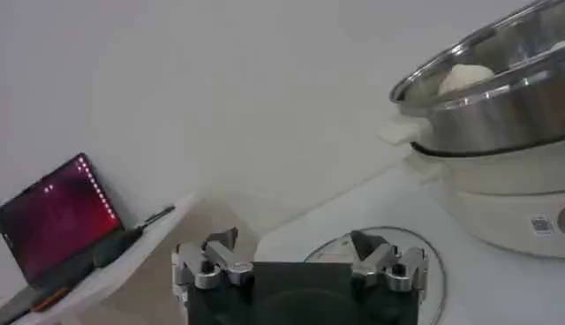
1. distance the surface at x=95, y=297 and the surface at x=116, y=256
5.3 in
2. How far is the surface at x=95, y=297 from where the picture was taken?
16.9 in
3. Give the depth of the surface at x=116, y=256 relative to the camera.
21.9 in
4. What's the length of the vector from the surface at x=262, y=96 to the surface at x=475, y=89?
19.7 in
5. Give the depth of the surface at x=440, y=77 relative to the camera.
18.2 in
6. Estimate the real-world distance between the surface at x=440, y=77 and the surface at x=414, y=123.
7.6 in
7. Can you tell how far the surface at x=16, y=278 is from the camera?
36.0 in
